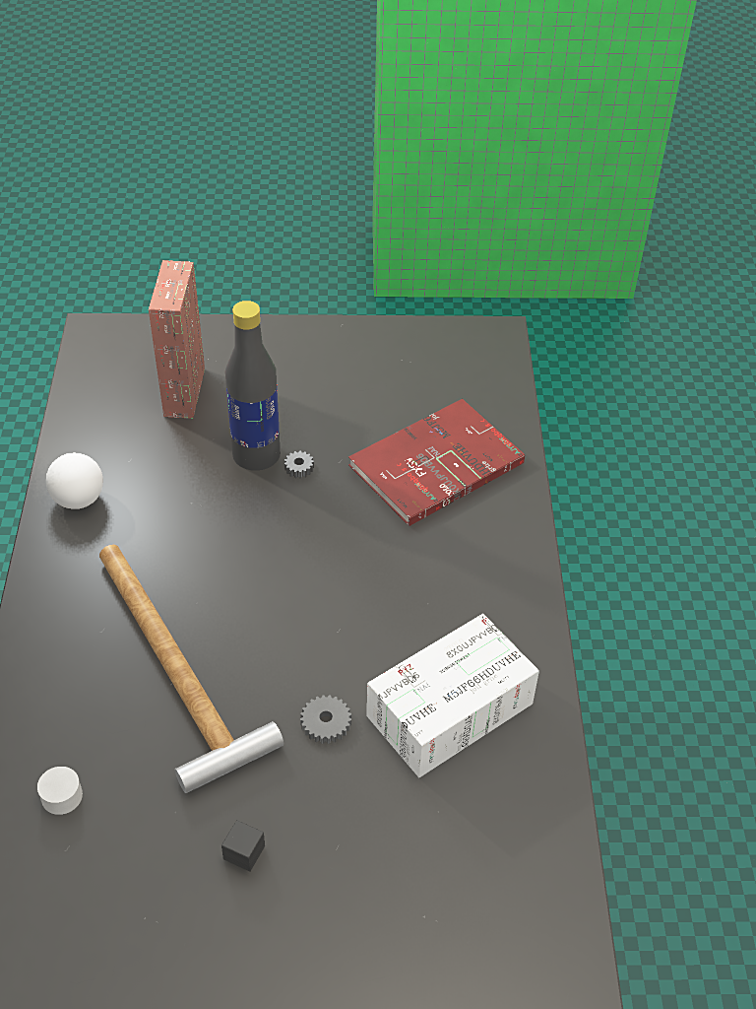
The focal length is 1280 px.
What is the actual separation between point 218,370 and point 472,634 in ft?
1.88

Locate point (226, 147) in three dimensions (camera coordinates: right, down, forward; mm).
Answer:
(-390, -921, 3306)

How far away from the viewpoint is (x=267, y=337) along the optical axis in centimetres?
176.0

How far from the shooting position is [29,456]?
8.372ft

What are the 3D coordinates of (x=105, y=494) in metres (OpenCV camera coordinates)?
(-0.331, -0.013, 1.559)

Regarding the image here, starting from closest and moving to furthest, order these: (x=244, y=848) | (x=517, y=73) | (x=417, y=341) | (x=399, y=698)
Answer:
1. (x=244, y=848)
2. (x=399, y=698)
3. (x=417, y=341)
4. (x=517, y=73)

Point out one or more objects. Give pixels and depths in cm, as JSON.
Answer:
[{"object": "bottle", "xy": [252, 393], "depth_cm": 149.4}, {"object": "ball", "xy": [74, 481], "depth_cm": 149.4}]

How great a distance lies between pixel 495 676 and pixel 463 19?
155.1cm

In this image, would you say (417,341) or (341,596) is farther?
(417,341)

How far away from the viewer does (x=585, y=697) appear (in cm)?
219.7

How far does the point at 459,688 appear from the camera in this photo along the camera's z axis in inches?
51.37

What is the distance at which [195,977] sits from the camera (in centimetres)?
116.4

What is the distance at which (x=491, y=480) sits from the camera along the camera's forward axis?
5.204ft

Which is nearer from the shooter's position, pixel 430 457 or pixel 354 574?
pixel 354 574

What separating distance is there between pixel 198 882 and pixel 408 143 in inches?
70.24

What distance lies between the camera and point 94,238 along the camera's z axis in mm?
3034

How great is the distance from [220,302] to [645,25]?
1074 mm

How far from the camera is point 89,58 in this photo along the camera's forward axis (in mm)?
3591
